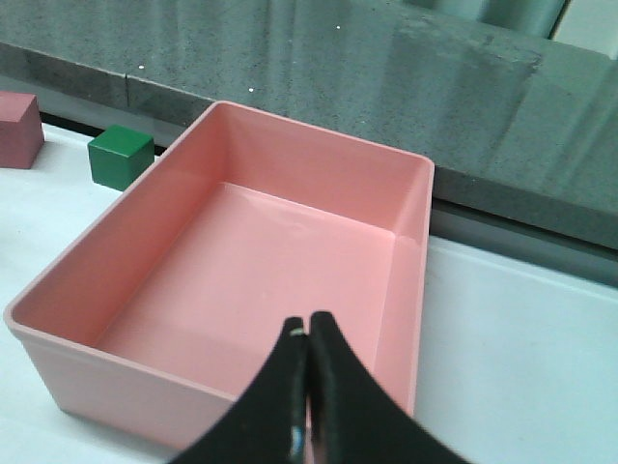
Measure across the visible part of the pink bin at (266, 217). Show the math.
True size ≈ 24.8 cm
Opposite edges: (53, 262), (421, 293)
Size in pixels = sqrt((421 - 53)^2 + (293 - 262)^2) = 369 px
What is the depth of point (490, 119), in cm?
61.9
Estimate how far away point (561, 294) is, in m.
0.523
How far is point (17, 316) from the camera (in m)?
0.278
